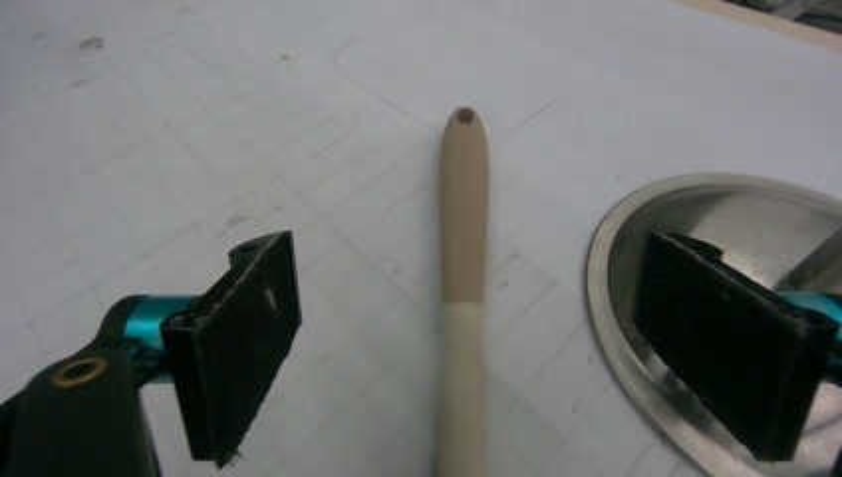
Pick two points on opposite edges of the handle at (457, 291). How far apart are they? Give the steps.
True size ≈ 1.6 cm
Edge pixels: (440, 291), (482, 291)
Size in pixels = 482 − 440 = 42 px
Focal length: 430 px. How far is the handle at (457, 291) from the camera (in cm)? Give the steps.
Distance from the camera = focal length × true size ÷ size in pixels = 430 × 1.6 ÷ 42 = 16.4 cm
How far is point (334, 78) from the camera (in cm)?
27.6
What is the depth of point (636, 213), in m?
0.194
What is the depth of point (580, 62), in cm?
27.6
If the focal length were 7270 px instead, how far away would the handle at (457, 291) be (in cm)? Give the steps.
Distance from the camera = focal length × true size ÷ size in pixels = 7270 × 1.6 ÷ 42 = 277.0 cm
